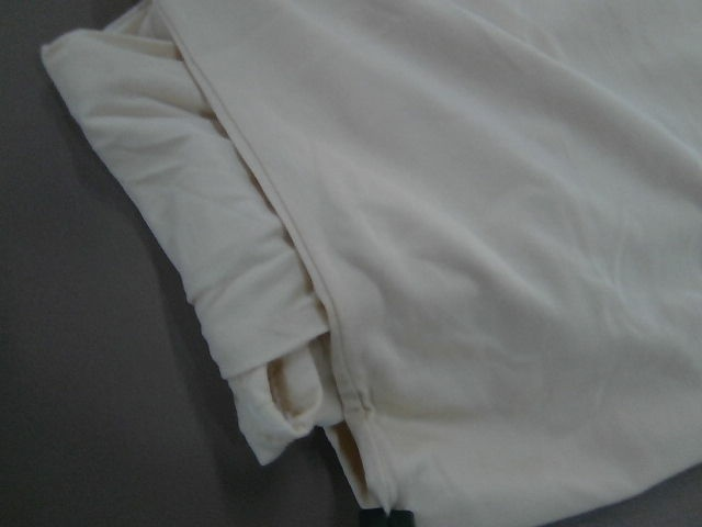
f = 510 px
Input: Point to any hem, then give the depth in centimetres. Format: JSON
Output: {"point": [335, 328], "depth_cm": 15.9}
